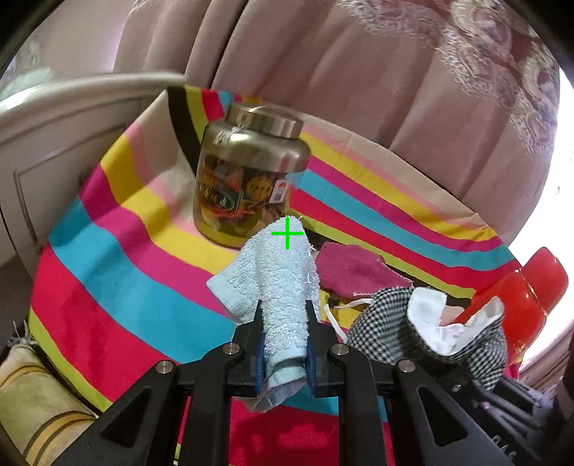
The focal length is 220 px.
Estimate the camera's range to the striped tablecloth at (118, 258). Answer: 0.18 metres
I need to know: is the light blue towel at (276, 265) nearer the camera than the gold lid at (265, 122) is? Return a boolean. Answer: true
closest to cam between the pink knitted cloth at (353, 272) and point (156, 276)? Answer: point (156, 276)
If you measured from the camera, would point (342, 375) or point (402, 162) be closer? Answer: point (342, 375)
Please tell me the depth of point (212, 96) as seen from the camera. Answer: 0.33 metres
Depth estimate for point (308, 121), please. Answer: 0.48 metres
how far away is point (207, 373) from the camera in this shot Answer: 0.06 metres
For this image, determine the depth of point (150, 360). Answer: 0.14 metres
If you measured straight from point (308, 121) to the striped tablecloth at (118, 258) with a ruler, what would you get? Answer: 0.49 metres
